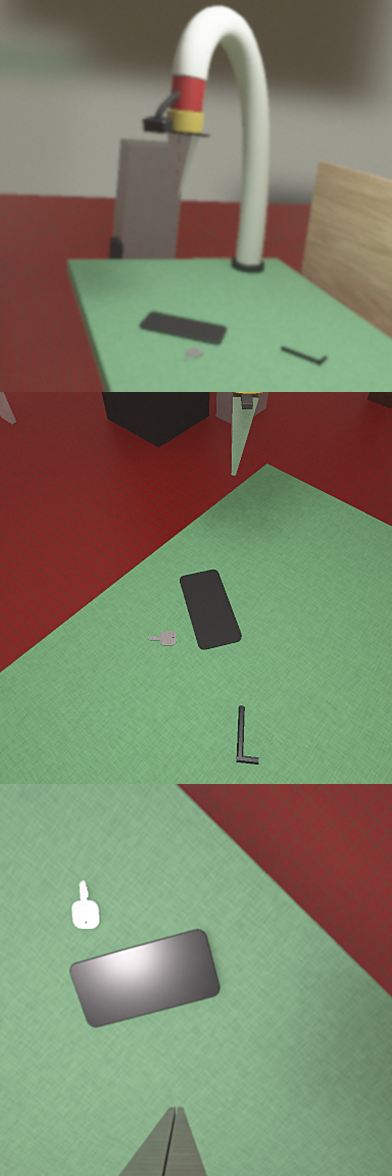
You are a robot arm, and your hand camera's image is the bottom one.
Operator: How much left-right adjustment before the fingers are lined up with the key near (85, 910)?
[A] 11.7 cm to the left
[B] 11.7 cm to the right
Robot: [A] 11.7 cm to the left
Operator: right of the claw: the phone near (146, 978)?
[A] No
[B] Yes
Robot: [A] No
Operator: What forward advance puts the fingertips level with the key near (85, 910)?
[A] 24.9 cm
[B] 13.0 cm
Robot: [A] 24.9 cm
